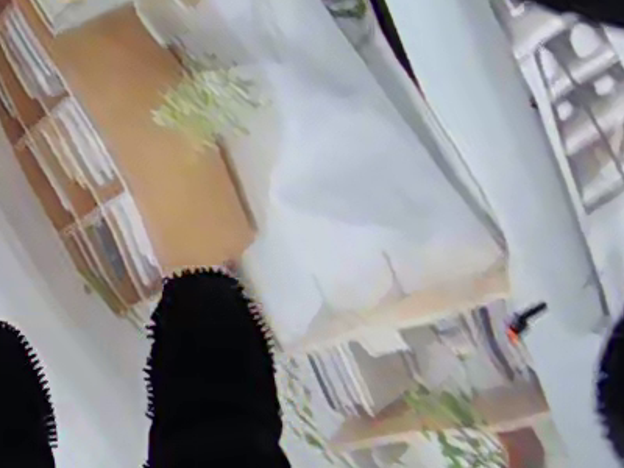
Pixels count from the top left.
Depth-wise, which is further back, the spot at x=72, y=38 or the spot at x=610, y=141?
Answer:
The spot at x=610, y=141.
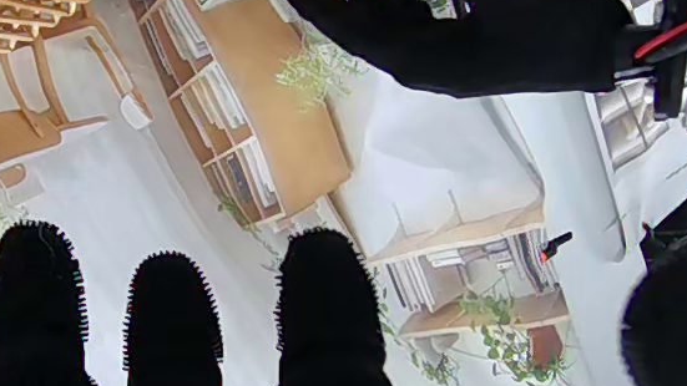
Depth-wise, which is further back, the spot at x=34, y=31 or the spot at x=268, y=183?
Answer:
The spot at x=268, y=183.
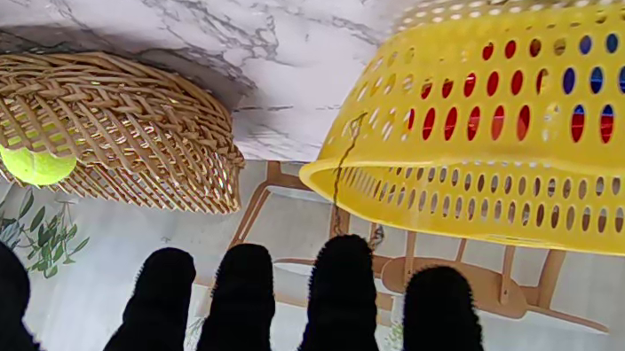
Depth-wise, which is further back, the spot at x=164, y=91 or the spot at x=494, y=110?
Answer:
The spot at x=164, y=91.
